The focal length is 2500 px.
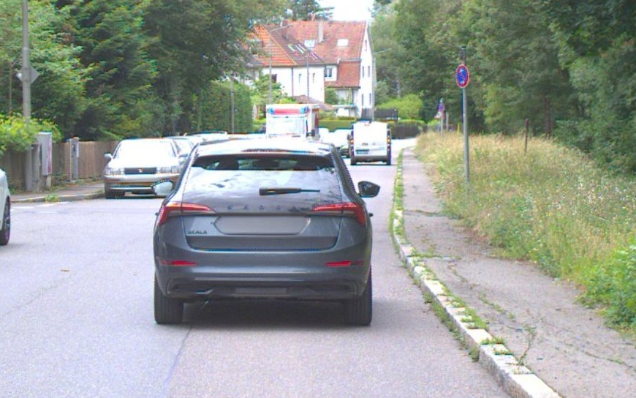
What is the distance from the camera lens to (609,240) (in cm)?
2448

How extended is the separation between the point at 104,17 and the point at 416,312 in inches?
2071

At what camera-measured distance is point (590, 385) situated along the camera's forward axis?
1404 cm

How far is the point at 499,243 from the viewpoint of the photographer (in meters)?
32.6

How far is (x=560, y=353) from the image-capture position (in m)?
16.2

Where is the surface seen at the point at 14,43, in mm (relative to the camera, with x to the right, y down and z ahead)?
(-7779, -3966, 64053)

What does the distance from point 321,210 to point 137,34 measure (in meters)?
54.5

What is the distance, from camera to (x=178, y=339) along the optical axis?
18.3m

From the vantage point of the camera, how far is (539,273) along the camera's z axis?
26.0 meters

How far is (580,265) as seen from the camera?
25.6 meters

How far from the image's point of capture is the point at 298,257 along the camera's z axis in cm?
1857

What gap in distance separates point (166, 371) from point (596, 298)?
23.5 feet

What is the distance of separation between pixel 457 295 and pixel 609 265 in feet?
8.80

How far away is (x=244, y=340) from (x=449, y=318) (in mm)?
2761

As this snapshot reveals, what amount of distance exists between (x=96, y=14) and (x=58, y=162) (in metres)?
15.1

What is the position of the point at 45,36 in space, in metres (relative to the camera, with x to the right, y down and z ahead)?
(-6.90, -4.10, 63.28)

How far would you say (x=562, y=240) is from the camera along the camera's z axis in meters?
26.9

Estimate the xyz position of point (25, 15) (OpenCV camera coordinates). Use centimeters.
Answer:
(-684, -426, 5847)
